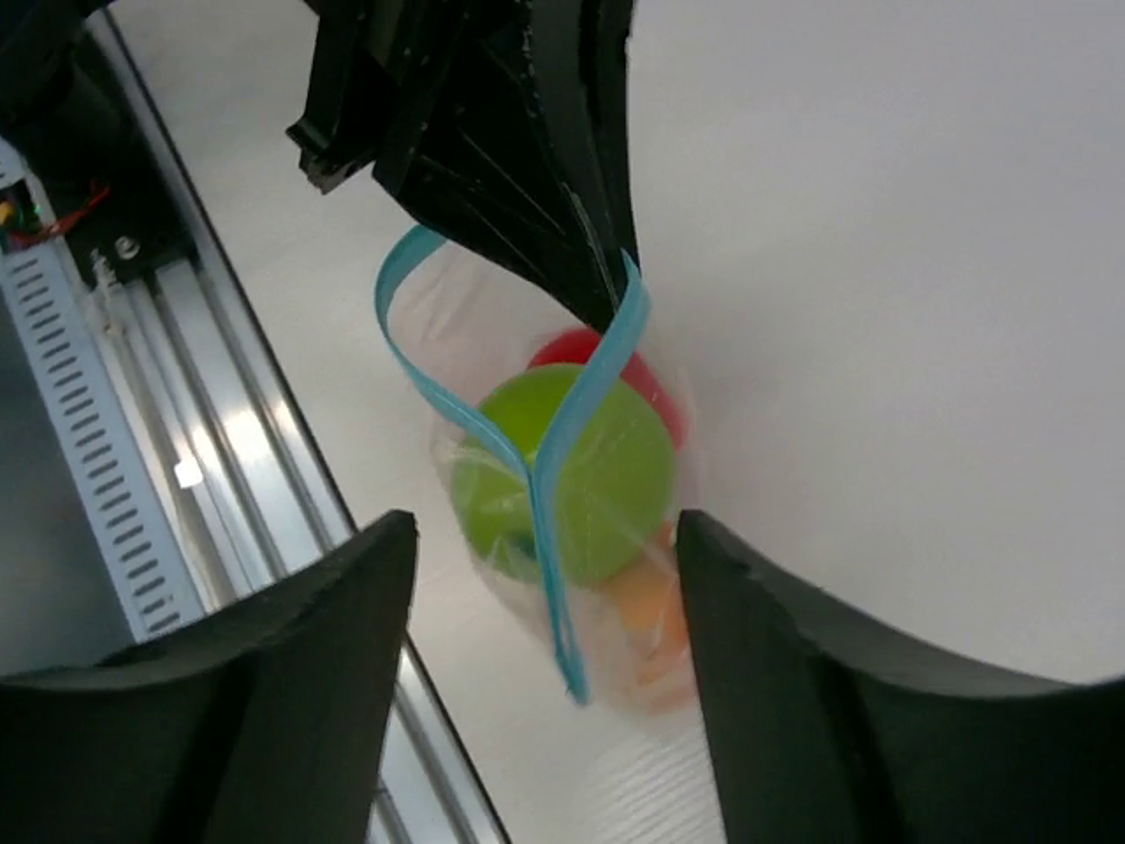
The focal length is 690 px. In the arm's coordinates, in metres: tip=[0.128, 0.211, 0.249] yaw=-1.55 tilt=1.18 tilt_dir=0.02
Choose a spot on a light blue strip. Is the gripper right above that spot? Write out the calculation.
Light blue strip: at (559, 431)
Spot straight below the gripper: (550, 595)
Offset right in the image ≈ 0.003 m
Offset up in the image ≈ 0.031 m
Image right, in the arm's axes = (cos(yaw), sin(yaw)) = (cos(-1.55), sin(-1.55)) = (0.021, -1.000)
Image up, in the arm's axes = (-sin(yaw), cos(yaw)) = (1.000, 0.021)
Move = offset right * image right + offset up * image up = 0.003 * (0.021, -1.000) + 0.031 * (1.000, 0.021) = (0.031, -0.002) m
Target = tip + move = (0.128, 0.211) + (0.031, -0.002) = (0.159, 0.209) m
Length of the move = sqrt(0.031^2 + (-0.002)^2) = 0.031 m
Lined up (within 0.02 m)? 0.031 >= 0.02, so no
